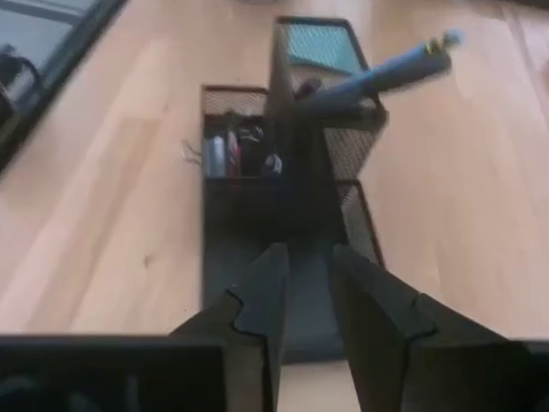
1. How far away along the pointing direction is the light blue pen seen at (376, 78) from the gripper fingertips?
10.0 centimeters
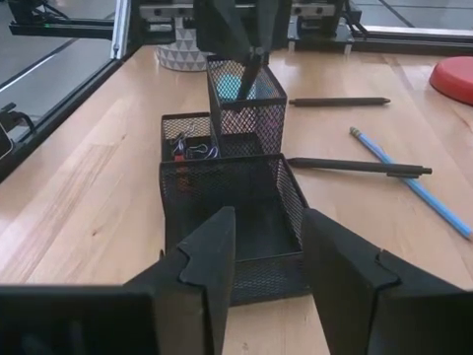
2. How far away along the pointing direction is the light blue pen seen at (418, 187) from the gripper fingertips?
19.2 centimeters
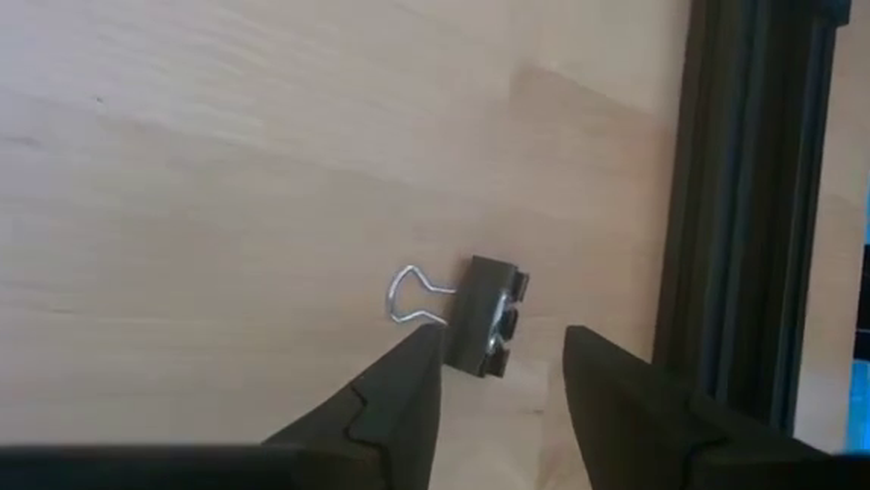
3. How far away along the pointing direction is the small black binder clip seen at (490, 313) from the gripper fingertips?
3.0 centimeters
